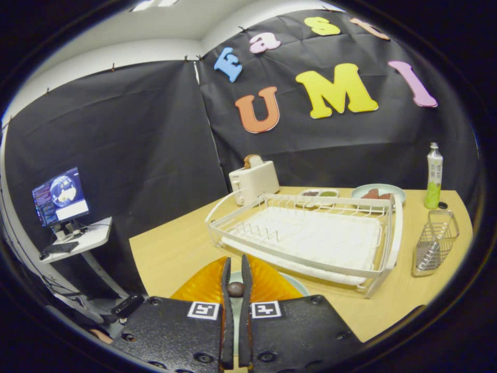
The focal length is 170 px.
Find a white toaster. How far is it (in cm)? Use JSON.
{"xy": [254, 180], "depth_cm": 64.9}
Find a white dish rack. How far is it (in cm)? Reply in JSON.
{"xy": [315, 235], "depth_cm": 34.6}
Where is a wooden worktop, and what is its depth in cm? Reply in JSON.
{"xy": [170, 249], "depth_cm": 45.7}
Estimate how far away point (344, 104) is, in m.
0.543
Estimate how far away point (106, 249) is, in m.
0.788
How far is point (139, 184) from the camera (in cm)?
92.8
